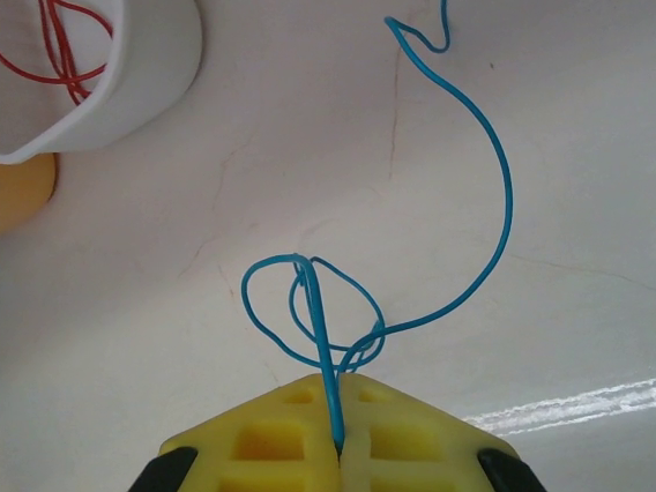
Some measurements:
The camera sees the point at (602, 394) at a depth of 7.3 inches.
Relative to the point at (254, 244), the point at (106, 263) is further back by 2.7 inches.
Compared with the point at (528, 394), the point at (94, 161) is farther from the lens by 4.8 inches.
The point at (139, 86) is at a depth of 8.8 inches.
